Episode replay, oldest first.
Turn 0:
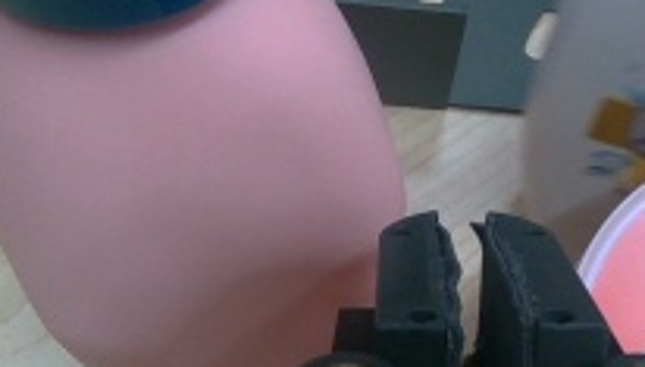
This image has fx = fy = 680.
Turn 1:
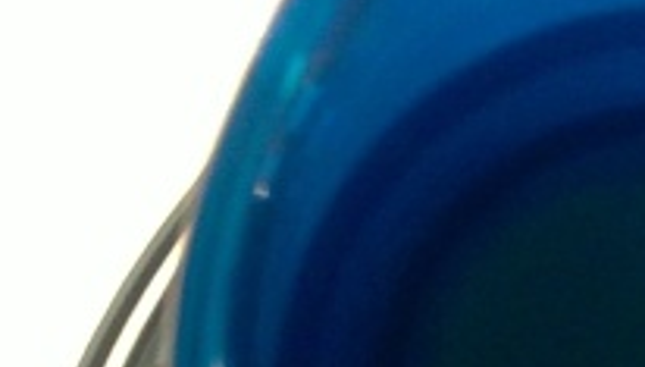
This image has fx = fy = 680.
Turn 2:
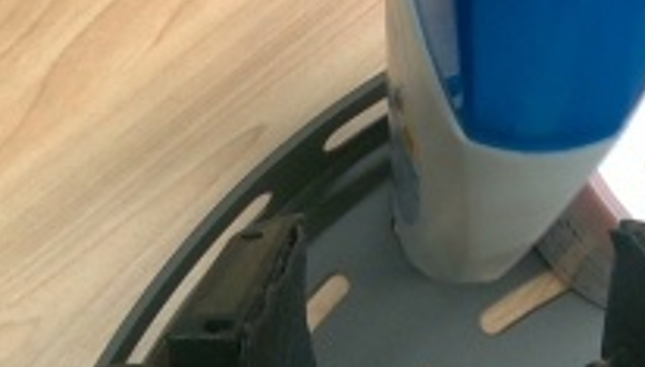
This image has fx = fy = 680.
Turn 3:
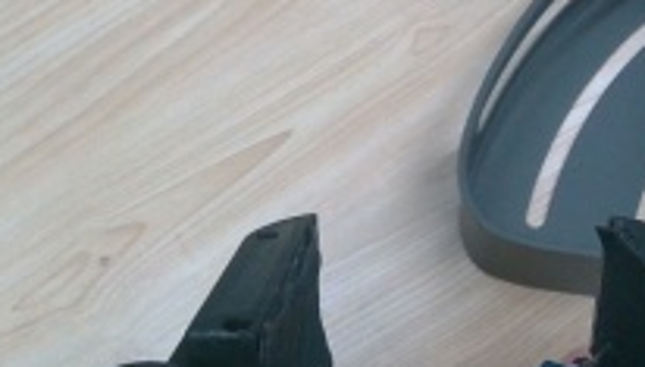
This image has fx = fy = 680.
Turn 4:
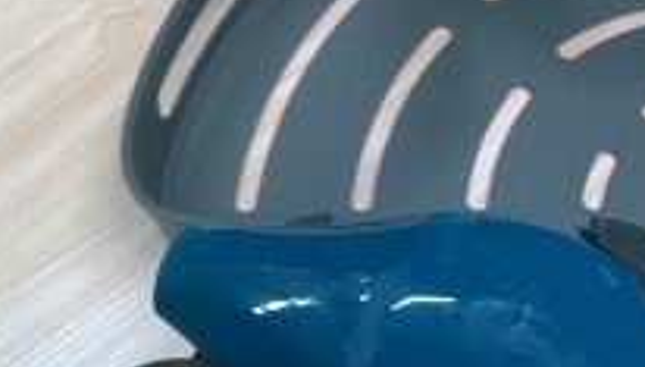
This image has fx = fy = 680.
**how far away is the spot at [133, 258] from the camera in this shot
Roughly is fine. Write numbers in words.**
twenty-four centimetres

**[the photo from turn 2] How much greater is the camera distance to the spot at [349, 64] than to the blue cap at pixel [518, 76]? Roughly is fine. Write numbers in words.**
sixteen centimetres

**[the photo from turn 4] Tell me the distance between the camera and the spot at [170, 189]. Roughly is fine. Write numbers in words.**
twenty-four centimetres

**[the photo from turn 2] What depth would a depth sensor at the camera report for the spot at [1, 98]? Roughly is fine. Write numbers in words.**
twenty-four centimetres

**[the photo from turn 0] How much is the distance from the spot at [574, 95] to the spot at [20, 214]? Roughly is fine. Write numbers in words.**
eleven centimetres

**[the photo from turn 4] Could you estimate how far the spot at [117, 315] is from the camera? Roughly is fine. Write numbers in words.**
twenty-three centimetres

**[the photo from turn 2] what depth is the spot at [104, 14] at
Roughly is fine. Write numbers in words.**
twenty-four centimetres

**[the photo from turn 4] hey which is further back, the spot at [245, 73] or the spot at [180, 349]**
the spot at [245, 73]

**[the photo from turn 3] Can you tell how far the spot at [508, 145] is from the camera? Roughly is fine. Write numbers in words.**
twenty-seven centimetres

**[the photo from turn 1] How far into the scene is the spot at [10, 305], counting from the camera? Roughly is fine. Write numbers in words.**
twenty-three centimetres

